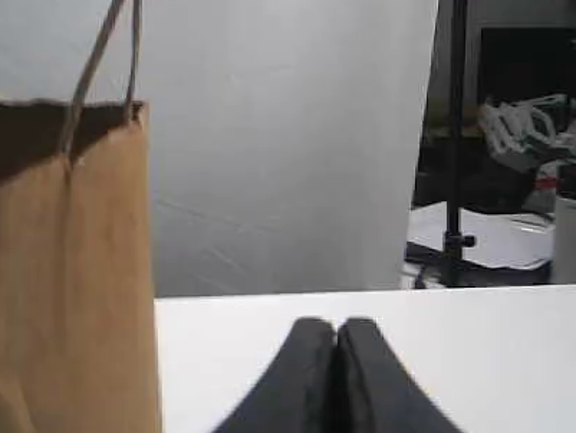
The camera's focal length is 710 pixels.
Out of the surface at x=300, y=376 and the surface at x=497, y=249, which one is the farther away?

Of the surface at x=300, y=376 and the surface at x=497, y=249, the one with the larger depth is the surface at x=497, y=249.

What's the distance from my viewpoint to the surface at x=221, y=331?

The camera's distance to the surface at x=221, y=331 comes out to 67 centimeters.

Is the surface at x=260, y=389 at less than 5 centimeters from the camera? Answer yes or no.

No.

